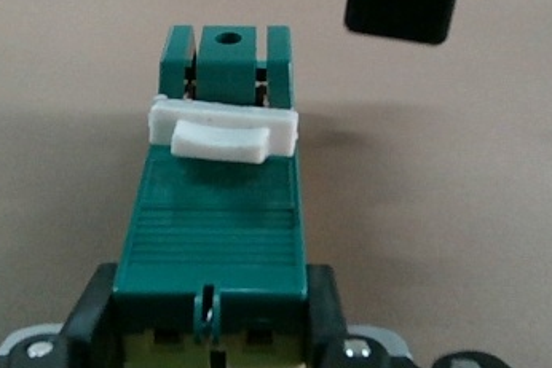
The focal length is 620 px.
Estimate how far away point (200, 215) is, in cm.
15.2
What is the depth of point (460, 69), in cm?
28.3
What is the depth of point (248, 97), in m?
0.187
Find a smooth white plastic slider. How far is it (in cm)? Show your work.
Position in the image: (198, 128)
Edge pixels: (149, 124), (295, 139)
Span in pixels = sqrt((295 - 149)^2 + (139 - 124)^2) = 147 px
Actual span: about 3.7 cm
Depth = focal length * actual span / span in pixels = 620 * 3.7 / 147 = 15.6 cm
